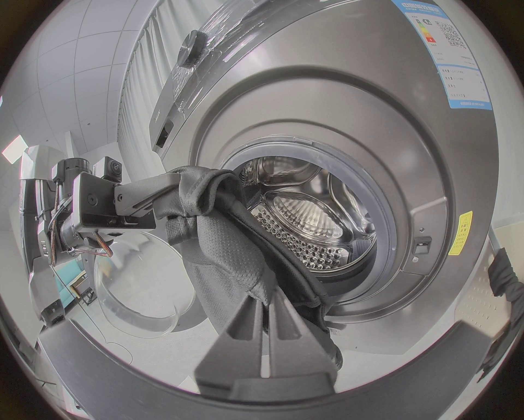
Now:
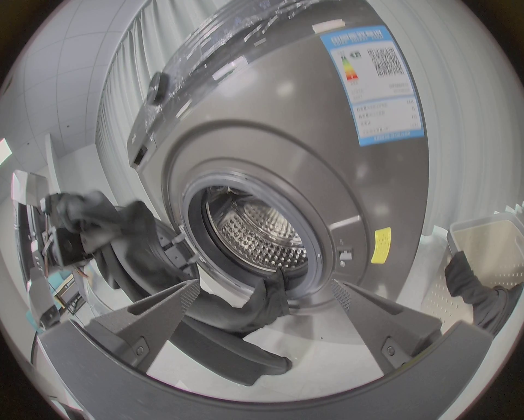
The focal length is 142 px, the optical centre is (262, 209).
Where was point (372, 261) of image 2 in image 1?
[450, 252]
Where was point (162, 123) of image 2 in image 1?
[195, 87]
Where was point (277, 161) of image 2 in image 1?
[356, 120]
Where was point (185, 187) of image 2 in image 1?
[220, 164]
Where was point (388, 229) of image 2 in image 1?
[470, 213]
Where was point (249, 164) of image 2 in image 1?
[314, 125]
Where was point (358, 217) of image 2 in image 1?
[443, 198]
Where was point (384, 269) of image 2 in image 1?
[455, 264]
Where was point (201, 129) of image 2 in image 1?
[248, 85]
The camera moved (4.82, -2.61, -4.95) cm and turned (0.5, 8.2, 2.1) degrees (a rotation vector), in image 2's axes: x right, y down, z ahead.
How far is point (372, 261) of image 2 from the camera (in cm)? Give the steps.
Match in image 1: (450, 252)
Lens distortion: too large to triangulate
Depth by eye ≈ 15.3 cm
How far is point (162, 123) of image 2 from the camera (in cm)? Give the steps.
Match in image 1: (195, 87)
Lens distortion: too large to triangulate
Depth by eye ≈ 19.4 cm
